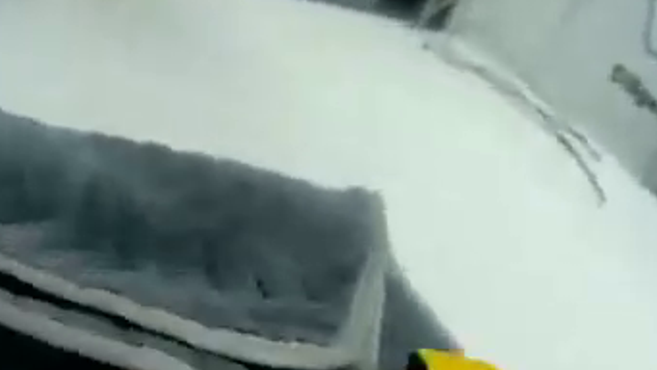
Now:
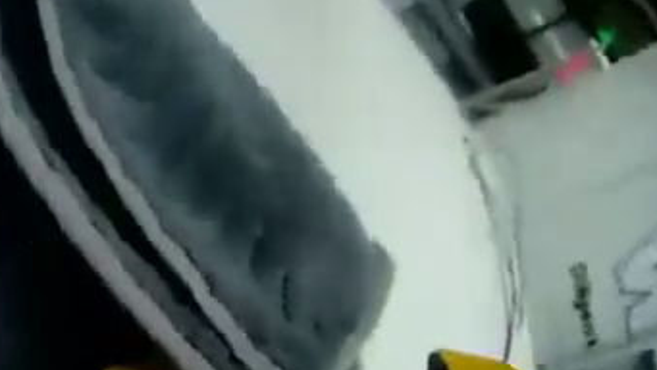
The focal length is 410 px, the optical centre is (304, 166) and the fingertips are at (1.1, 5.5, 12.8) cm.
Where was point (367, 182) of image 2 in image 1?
[340, 146]
